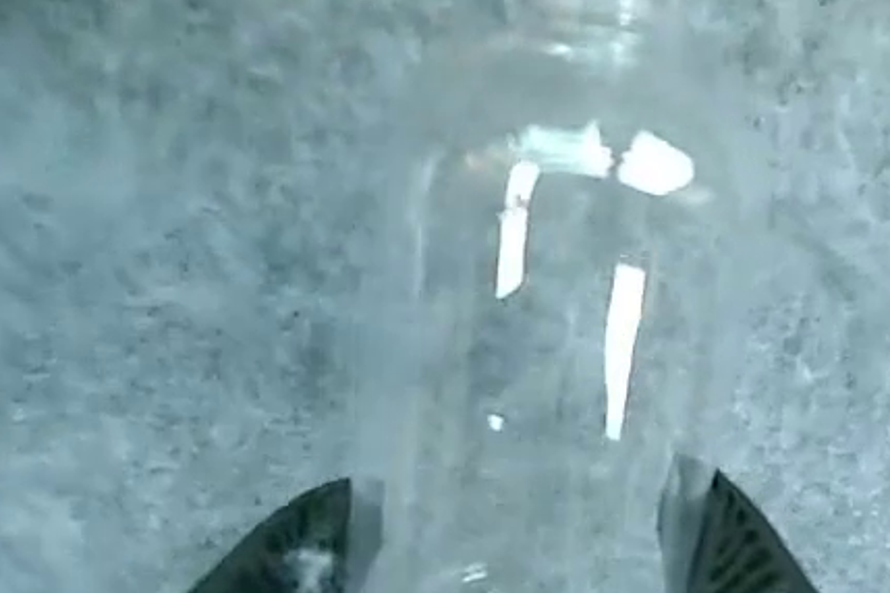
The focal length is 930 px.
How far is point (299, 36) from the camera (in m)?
0.123
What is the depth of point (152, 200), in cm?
12.2
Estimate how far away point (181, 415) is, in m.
0.127
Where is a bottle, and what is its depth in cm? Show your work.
Location: (573, 239)
Edges: (370, 297), (716, 353)
Apparent size = sqrt((716 - 370)**2 + (353 - 297)**2) = 351 px
Physical size ~ 5.1 cm
Depth = focal length * physical size / apparent size = 930 * 5.1 / 351 = 13.5 cm
